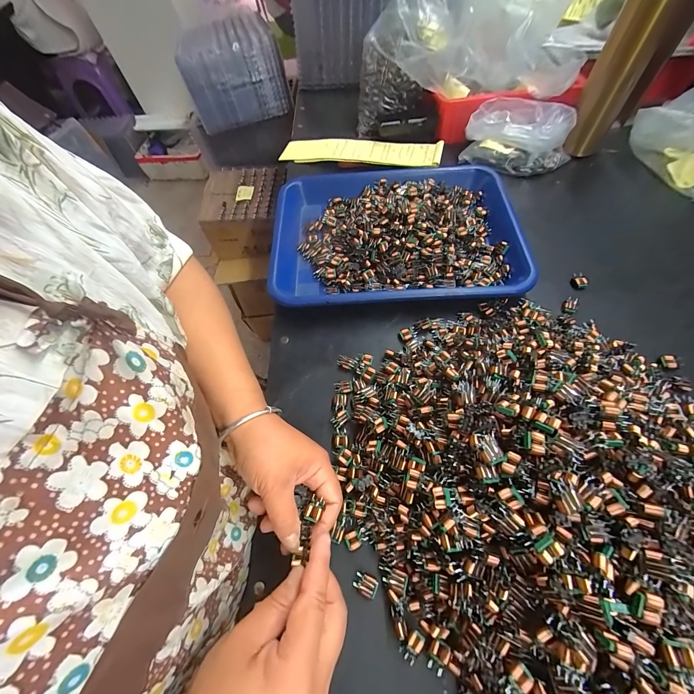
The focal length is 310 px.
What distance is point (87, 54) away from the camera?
153.3 centimetres

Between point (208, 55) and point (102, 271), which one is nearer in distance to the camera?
point (102, 271)

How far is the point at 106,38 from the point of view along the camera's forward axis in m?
1.483

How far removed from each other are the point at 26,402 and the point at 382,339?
1.033 feet

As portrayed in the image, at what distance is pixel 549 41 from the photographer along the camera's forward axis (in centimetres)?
47.9

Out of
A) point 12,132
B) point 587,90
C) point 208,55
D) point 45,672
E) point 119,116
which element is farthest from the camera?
point 119,116

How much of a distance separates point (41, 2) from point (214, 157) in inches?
54.72

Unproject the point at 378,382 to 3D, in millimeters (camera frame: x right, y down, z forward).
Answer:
(36, 40, 352)

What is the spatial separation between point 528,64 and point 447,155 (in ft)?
0.525

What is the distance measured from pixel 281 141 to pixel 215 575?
103.7 centimetres

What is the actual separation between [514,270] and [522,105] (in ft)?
1.030

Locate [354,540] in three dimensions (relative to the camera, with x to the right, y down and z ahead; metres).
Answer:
(0.007, 0.176, 0.280)

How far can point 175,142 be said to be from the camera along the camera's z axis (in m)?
1.640

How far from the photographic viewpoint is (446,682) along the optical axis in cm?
23.7

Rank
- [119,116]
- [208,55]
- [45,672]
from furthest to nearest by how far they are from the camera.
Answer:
[119,116] > [208,55] > [45,672]

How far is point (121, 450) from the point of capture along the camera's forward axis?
6.70 inches

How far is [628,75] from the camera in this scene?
0.443 metres

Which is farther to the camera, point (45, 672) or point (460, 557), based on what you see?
point (460, 557)

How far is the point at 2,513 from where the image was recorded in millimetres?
128

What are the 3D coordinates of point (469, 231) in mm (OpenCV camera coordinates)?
(166, -156, 420)

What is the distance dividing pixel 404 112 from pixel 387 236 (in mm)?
323

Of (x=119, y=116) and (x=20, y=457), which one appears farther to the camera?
(x=119, y=116)

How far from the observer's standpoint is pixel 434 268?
0.402 m
